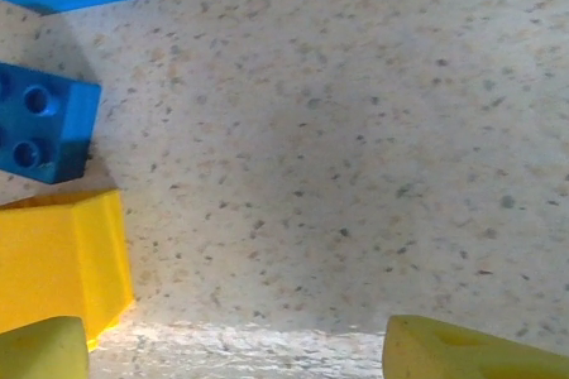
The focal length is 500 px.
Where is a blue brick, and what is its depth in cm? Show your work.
Position in the image: (32, 118)
Opposite edges: (17, 173), (41, 72)
Span in pixels = √((41 - 17)² + (173 - 72)²) = 104 px
Real span ≈ 3.0 cm
Depth = focal length × real span / span in pixels = 500 × 3.0 / 104 = 14.4 cm
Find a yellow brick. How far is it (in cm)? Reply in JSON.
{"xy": [52, 250], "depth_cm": 13.2}
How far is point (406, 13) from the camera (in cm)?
14.2
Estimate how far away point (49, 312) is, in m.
0.134
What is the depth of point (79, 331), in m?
0.088
